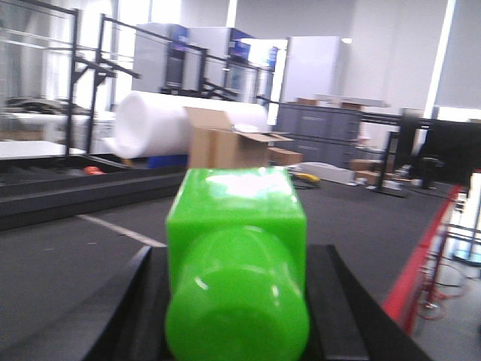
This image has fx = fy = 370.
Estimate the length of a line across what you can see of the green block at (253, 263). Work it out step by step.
True size ≈ 3.6 cm
Endpoints: (169, 263), (305, 263)
Size in the image = 305 − 169 = 136 px
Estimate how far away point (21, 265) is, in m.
0.822
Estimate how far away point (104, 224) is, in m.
1.106
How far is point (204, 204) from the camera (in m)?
0.107
